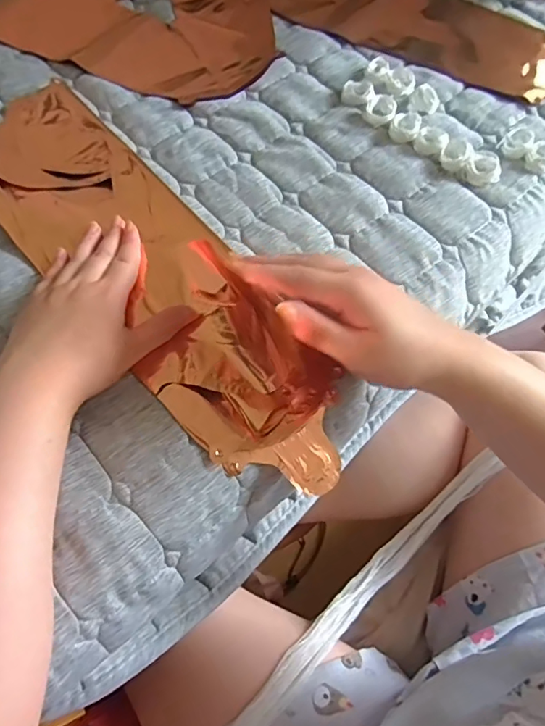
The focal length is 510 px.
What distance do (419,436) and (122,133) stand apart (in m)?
0.44

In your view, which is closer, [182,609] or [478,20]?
[182,609]

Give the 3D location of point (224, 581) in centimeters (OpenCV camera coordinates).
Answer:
(-4.3, 19.8, 45.5)

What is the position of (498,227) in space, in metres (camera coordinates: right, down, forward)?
(0.198, -0.118, 0.453)

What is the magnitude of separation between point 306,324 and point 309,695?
0.36 m

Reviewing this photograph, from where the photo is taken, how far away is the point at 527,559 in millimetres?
506

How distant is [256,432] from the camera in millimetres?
356

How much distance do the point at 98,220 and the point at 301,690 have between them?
1.514 ft

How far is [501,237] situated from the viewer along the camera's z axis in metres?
0.45

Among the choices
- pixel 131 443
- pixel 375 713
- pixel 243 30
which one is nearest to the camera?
pixel 131 443

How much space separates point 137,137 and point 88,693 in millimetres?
467

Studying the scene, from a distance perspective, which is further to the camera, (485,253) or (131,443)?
(485,253)

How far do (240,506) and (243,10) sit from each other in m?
0.53

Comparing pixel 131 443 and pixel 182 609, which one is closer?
pixel 131 443

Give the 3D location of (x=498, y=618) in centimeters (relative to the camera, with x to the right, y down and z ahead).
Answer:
(22.9, 26.0, 50.9)

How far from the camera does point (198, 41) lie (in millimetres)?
549

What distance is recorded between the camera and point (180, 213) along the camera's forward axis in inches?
17.54

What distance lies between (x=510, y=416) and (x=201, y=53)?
0.46m

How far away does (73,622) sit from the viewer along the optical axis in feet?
1.02

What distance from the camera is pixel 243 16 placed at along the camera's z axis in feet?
1.87

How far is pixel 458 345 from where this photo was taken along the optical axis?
0.34 m

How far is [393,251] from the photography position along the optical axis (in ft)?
1.43

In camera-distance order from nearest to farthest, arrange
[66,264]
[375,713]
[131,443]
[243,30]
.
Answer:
[131,443] → [66,264] → [375,713] → [243,30]
